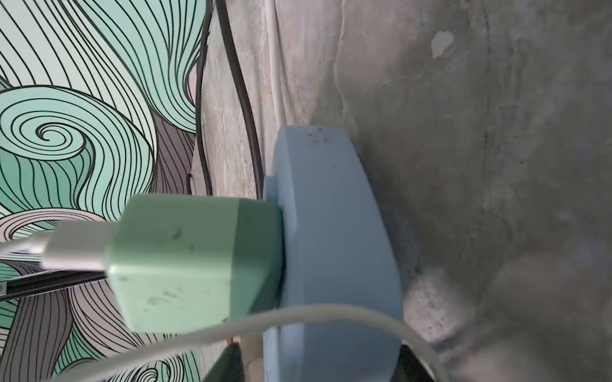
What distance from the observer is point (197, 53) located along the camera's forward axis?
1.355 ft

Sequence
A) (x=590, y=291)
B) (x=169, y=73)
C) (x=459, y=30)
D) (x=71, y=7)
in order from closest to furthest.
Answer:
(x=590, y=291), (x=459, y=30), (x=71, y=7), (x=169, y=73)

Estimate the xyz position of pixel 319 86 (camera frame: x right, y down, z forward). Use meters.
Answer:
(0.008, -0.052, 0.166)

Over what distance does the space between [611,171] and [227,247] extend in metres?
0.101

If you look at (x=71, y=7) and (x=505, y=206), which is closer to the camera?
(x=505, y=206)

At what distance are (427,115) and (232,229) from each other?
0.077 meters

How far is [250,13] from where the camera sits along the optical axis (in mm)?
242

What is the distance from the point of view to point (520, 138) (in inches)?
3.32

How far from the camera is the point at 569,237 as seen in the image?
77 millimetres

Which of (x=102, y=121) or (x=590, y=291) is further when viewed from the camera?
(x=102, y=121)

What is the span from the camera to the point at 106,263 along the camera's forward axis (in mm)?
99

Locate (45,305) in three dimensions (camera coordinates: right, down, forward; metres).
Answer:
(-0.583, 0.239, 0.720)

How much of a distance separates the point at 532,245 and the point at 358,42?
0.325ft

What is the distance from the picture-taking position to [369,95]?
0.440 feet

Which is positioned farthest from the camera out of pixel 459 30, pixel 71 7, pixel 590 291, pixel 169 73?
pixel 169 73

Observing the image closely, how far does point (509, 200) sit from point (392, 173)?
4.6 cm

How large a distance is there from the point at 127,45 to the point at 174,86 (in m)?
0.077

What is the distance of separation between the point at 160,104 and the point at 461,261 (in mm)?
469

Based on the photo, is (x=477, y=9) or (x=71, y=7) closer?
(x=477, y=9)

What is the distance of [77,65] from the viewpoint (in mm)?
379

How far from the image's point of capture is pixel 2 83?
365 mm

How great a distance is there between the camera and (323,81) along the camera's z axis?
0.163 metres

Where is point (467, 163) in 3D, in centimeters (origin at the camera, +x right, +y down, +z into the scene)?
(5.1, -0.8, 9.8)
